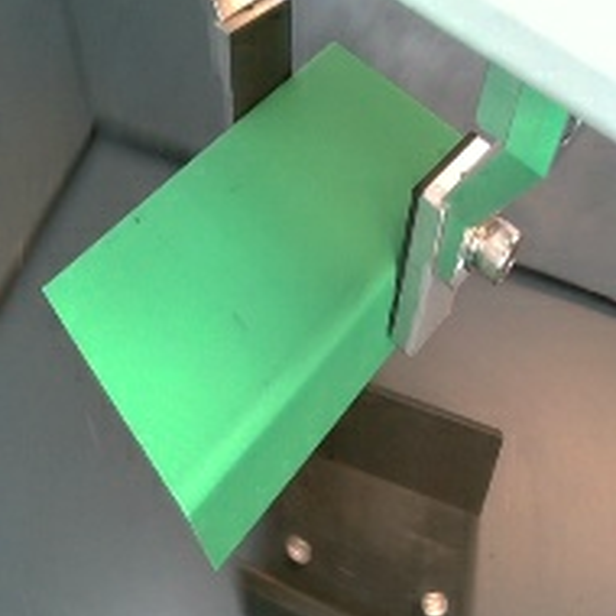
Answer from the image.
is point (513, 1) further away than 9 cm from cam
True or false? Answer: false
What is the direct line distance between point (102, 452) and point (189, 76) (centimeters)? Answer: ~21.7 cm
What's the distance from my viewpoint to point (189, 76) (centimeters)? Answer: ~38.6 cm
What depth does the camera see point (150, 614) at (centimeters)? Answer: ~26.4 cm
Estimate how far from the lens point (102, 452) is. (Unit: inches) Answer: ~11.8 in
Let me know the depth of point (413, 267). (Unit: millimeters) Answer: ~123 mm
